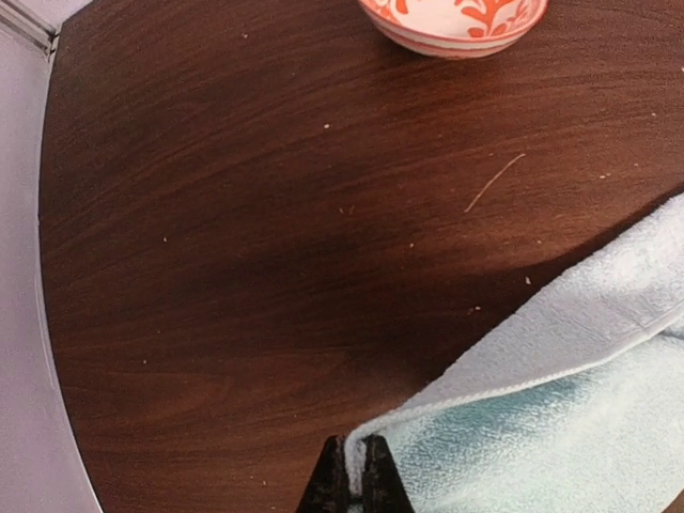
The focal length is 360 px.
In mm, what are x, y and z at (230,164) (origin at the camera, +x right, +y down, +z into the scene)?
(-78, -67, 219)

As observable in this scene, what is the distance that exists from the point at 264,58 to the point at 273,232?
13.0cm

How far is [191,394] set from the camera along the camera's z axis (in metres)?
0.21

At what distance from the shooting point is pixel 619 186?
186mm

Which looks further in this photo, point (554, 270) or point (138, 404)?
point (138, 404)

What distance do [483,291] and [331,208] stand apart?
9.9cm

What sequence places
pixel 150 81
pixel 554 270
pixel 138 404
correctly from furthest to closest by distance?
1. pixel 150 81
2. pixel 138 404
3. pixel 554 270

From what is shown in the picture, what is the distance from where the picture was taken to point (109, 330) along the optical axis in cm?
22.2

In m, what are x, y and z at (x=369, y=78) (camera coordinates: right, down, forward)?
(0.012, -0.123, 0.211)

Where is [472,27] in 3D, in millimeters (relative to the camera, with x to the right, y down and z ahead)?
(80, -158, 191)

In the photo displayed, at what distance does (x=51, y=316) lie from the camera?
233 mm

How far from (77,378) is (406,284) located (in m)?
0.27

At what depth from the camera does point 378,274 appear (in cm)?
20.1

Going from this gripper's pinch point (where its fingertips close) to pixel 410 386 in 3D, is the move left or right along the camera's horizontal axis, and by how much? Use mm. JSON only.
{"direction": "right", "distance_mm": 33}

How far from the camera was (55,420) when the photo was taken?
0.23m

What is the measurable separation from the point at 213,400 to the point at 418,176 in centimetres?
18.8

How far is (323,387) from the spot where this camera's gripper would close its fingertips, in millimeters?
110

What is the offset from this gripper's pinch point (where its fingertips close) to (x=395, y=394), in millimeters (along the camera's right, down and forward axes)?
(24, 19, 102)

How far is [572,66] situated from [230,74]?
0.808 feet

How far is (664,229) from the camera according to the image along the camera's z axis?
178 millimetres

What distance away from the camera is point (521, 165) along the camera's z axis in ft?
0.64

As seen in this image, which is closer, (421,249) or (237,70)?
(421,249)

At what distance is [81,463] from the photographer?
0.22m

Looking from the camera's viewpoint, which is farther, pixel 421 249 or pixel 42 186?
pixel 42 186

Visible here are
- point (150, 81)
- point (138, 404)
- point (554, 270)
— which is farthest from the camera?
point (150, 81)

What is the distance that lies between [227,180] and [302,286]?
0.09 metres

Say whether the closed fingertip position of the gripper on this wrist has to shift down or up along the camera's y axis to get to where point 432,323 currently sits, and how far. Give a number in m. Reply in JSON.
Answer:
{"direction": "up", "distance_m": 0.022}
